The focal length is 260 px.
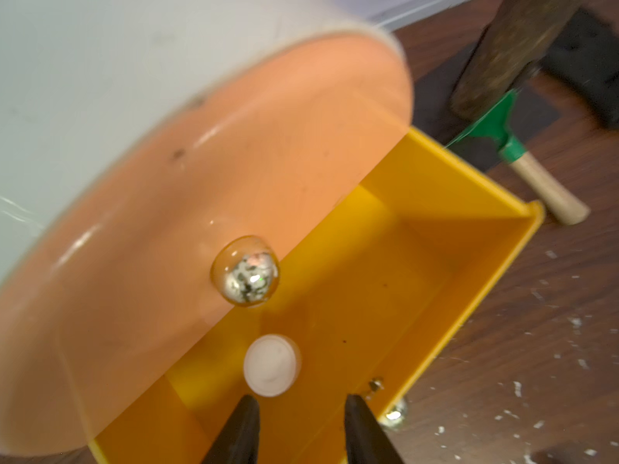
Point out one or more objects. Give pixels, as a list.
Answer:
- cream-white paint can [271,365]

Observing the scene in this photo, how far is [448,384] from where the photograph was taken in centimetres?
25.8

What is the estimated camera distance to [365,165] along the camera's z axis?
3.88 inches

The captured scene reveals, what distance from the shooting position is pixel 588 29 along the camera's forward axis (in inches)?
14.05

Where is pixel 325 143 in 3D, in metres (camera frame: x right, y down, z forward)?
(0.004, -0.022, 0.074)

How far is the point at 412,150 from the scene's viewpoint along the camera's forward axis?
14.9cm

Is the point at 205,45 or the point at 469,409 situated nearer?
the point at 205,45

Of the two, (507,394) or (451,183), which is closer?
(451,183)

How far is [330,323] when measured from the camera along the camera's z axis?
191mm

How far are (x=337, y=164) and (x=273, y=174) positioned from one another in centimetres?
2.6

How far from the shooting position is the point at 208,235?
0.065 meters

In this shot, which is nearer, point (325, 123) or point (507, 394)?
point (325, 123)

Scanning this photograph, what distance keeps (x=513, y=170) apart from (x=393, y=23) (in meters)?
0.255

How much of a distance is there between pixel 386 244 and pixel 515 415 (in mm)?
213

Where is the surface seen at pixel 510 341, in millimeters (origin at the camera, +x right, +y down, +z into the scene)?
(205, 106, 270)

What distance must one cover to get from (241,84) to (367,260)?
0.171 metres

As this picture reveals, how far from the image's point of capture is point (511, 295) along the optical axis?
11.16 inches

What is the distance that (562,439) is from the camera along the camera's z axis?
0.241 metres
